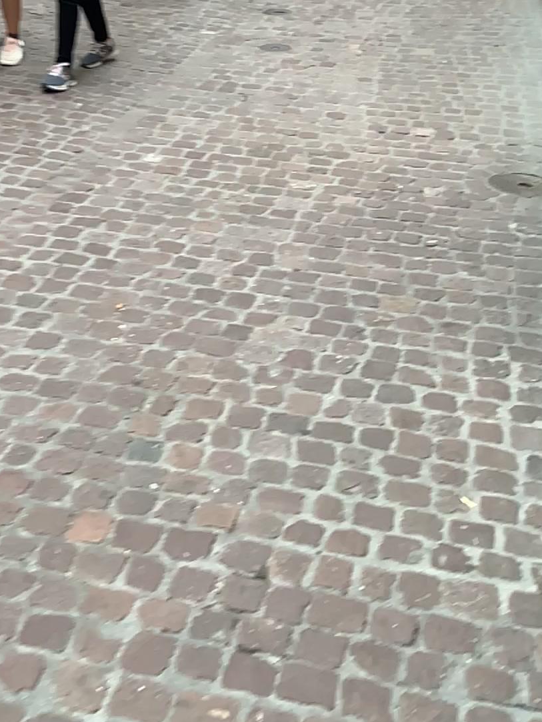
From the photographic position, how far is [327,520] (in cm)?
238

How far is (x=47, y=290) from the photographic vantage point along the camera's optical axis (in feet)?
10.8

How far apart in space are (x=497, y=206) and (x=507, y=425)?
159cm

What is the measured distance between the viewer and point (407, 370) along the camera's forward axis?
2.96m

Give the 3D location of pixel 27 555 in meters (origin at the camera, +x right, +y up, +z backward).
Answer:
(-0.51, -0.41, -2.22)

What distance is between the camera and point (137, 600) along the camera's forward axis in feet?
6.97

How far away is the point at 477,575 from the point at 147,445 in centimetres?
84

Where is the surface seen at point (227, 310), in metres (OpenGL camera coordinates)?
(-0.13, 0.15, -3.23)

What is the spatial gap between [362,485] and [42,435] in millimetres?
786

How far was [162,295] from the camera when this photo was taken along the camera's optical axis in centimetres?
329

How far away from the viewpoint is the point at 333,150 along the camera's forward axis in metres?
4.58

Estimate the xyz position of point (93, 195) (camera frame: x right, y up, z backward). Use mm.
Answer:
(-674, 626, -3983)

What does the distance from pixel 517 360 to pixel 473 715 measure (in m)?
1.32

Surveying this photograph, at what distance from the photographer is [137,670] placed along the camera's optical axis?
1.96 meters

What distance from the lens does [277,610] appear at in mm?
2126

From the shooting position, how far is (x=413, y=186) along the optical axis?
4268 mm
